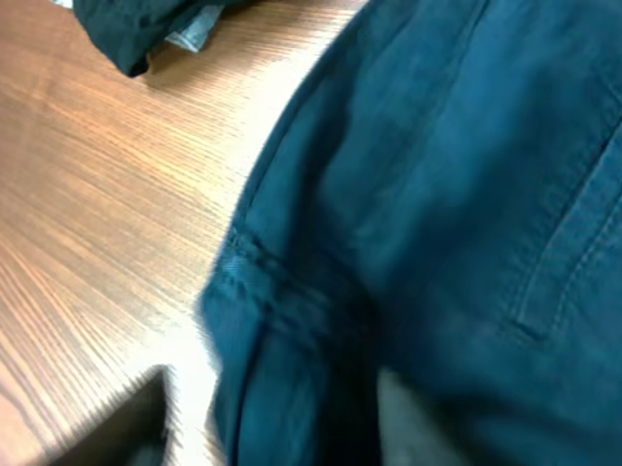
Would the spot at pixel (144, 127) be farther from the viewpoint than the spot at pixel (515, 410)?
Yep
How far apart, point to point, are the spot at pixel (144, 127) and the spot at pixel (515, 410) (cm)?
27.9
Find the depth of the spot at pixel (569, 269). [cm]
17.1
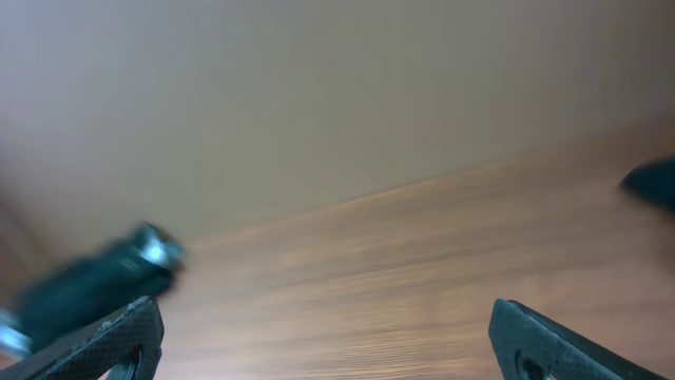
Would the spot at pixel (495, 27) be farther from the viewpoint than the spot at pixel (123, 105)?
Nope
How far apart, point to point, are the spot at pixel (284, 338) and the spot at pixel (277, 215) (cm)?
34.0
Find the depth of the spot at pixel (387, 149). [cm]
59.7
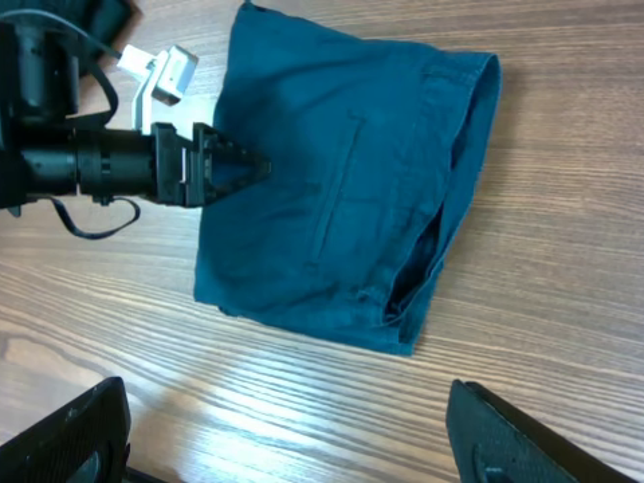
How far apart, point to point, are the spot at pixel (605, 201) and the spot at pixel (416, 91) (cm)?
17.3
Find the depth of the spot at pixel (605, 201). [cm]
35.3
